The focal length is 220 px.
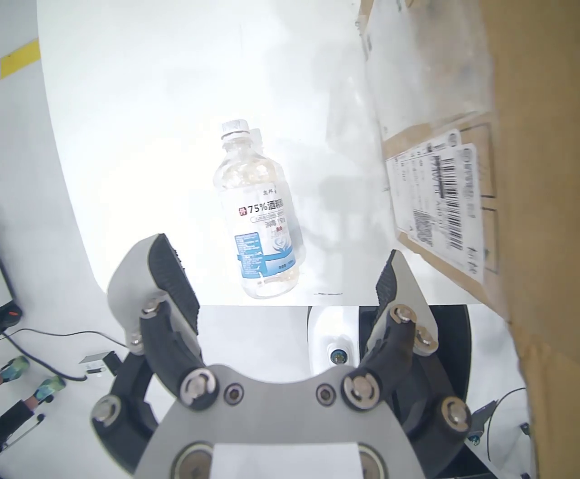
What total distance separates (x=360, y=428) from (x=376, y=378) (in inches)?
0.60

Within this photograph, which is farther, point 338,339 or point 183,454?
point 338,339

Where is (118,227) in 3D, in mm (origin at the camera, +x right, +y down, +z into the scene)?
(-234, -23, 302)

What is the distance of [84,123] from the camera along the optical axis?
26.7 centimetres

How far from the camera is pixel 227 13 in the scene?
0.214 meters

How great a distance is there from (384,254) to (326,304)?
0.325ft

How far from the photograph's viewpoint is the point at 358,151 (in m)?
0.236

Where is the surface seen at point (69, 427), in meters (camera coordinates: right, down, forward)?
(-1.665, 1.441, 1.475)

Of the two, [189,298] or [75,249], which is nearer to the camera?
[189,298]

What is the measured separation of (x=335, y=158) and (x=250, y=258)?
0.477 ft

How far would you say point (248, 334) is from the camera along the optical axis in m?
1.074

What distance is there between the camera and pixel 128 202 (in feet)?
0.949

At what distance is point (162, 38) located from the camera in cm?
22.8

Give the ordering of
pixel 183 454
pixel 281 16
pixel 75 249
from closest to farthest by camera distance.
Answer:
pixel 183 454, pixel 281 16, pixel 75 249

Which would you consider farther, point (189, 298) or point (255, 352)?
point (255, 352)

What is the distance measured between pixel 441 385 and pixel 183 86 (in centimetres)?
33.1

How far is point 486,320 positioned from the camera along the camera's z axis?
566 millimetres

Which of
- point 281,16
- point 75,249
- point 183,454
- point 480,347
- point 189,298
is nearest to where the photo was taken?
point 183,454

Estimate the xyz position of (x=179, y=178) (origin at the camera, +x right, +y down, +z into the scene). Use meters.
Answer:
(-0.130, -0.082, 0.271)

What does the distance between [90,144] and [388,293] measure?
38.6cm

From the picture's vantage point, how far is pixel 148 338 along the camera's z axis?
0.238 ft

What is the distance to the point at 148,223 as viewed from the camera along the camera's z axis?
0.965 ft

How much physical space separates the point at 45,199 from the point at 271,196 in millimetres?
1455
